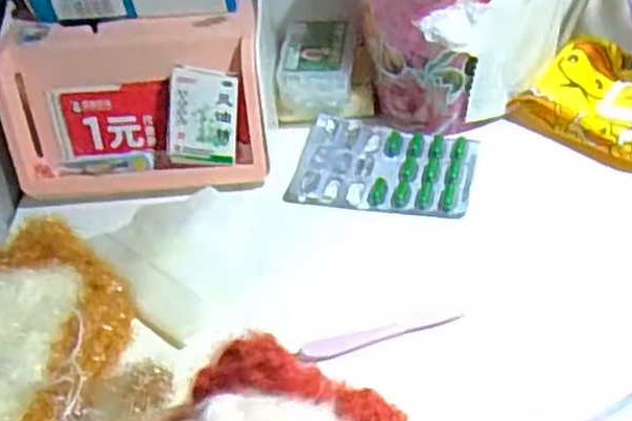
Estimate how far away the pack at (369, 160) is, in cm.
49.9
